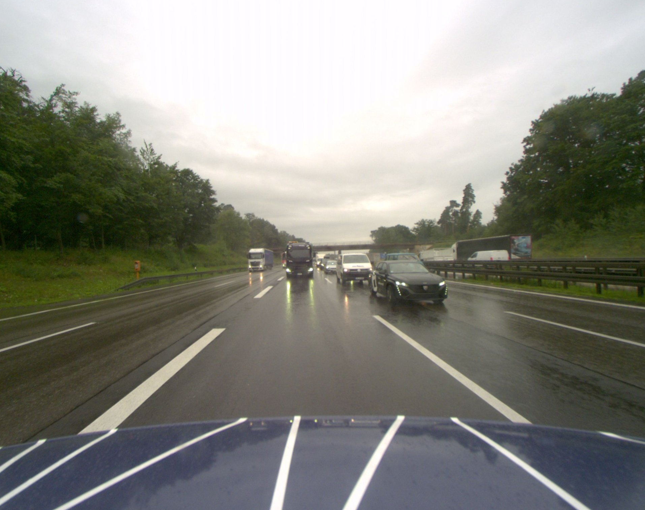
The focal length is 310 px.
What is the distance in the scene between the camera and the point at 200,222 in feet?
171

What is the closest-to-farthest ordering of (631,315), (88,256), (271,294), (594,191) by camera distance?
(631,315) < (271,294) < (88,256) < (594,191)

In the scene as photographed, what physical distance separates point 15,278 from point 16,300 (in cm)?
286

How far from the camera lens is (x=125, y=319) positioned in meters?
8.90

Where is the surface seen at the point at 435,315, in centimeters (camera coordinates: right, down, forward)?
(315, 175, 905)

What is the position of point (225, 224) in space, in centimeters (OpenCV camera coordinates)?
(-2535, -761, 7676)

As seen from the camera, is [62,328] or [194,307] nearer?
[62,328]

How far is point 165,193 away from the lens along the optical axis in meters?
35.4

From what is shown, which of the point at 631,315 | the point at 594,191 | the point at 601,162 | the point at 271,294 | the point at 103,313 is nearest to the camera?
the point at 631,315

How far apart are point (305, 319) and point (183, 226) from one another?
133ft

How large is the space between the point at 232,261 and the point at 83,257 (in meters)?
36.0

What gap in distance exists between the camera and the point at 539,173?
56288 mm

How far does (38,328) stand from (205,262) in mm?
37059

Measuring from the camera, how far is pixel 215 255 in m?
58.4

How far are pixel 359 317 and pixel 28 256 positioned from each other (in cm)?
2170

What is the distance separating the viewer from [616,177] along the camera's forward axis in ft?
166

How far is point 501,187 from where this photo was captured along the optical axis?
66.6 metres

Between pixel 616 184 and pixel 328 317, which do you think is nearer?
pixel 328 317

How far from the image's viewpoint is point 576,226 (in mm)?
46156

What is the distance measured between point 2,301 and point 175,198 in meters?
25.1

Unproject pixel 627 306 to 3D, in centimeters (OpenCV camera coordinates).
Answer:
(903, 158, 995)

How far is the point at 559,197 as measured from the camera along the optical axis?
53.0 metres

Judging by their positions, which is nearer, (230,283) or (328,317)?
(328,317)
